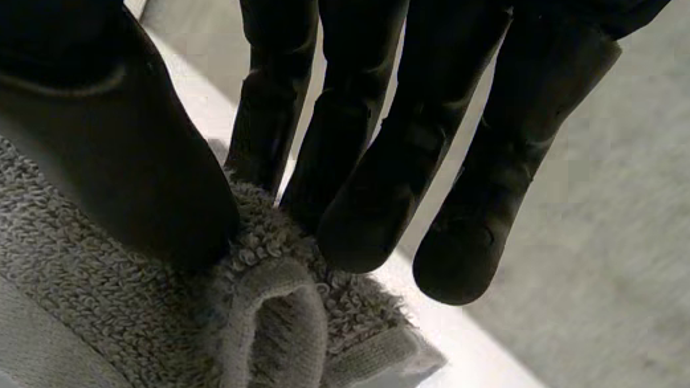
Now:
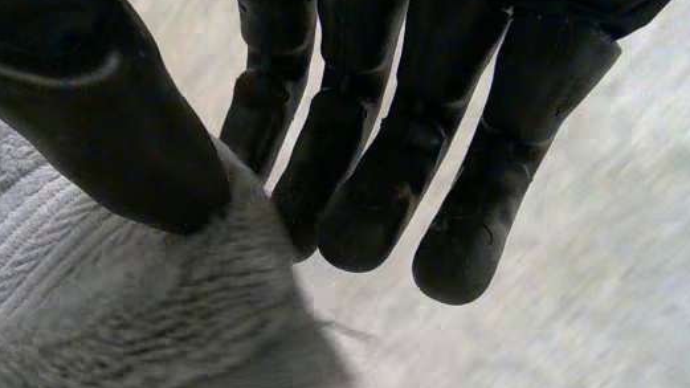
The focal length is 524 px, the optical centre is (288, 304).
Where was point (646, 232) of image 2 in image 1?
out of view
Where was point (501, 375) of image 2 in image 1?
out of view
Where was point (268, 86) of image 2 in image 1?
moved
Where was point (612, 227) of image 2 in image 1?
out of view
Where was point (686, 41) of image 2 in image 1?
out of view
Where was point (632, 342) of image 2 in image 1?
out of view
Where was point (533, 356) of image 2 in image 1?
out of view
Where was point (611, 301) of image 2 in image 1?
out of view
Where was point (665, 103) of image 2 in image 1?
out of view
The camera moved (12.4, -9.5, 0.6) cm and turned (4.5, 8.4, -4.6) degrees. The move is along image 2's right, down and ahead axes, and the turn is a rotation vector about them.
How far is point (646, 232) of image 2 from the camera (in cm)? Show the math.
In image 1: out of view, so can't triangulate
Depth by eye ≈ 55.6 cm
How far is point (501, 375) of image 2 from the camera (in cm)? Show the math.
In image 1: out of view, so can't triangulate
Depth by eye ≈ 63.1 cm
